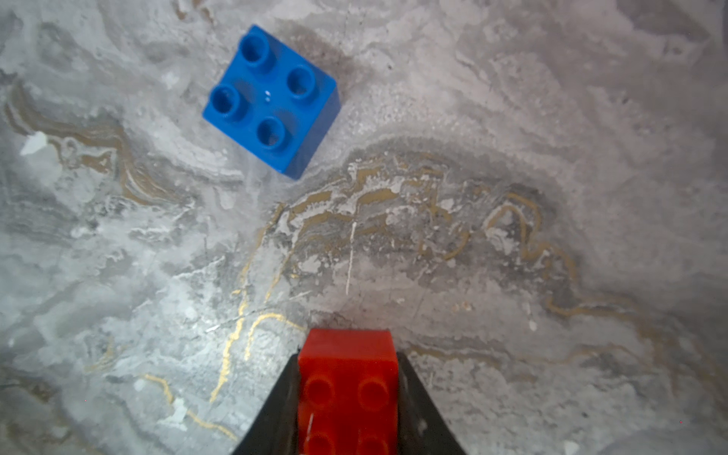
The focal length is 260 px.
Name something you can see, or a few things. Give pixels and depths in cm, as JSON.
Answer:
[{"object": "red brick", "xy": [346, 397], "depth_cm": 7.7}]

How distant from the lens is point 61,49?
0.338 feet

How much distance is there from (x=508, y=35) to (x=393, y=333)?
0.112 meters

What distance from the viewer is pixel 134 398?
0.106m

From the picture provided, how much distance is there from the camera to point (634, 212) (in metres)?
0.093

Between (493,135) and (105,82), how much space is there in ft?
0.505

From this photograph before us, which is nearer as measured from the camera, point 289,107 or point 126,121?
point 289,107

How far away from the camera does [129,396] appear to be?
106 millimetres

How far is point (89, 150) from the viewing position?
0.341ft

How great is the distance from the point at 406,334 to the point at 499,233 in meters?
0.050

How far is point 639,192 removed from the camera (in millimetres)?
93

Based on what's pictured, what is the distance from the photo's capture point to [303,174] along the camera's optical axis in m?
0.099

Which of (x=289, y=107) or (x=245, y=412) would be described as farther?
(x=245, y=412)

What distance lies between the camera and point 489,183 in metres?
0.095

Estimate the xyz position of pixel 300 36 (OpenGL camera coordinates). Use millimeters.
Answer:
(-18, 67, -97)

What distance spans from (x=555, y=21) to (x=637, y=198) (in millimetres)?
67

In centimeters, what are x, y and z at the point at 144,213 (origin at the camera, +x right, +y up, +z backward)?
(-8.3, 0.4, -10.3)
